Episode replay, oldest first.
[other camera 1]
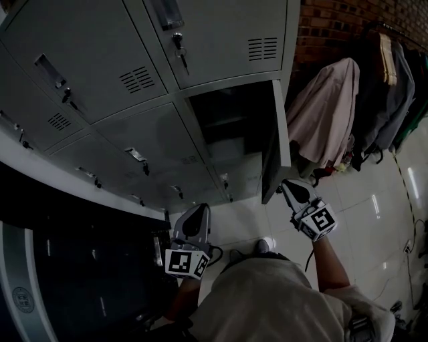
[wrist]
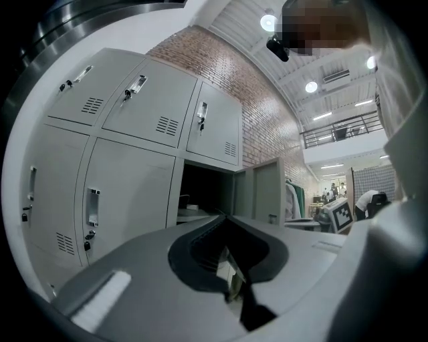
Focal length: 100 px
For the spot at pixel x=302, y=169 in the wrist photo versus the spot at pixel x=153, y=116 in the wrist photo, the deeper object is the spot at pixel x=302, y=169 in the wrist photo.
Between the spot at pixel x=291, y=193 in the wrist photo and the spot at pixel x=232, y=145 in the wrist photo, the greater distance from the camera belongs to the spot at pixel x=291, y=193 in the wrist photo.
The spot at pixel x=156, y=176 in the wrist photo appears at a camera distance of 29.1 centimetres.
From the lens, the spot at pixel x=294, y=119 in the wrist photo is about 269.9 centimetres away.
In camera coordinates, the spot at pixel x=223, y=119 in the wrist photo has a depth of 47.8 centimetres.
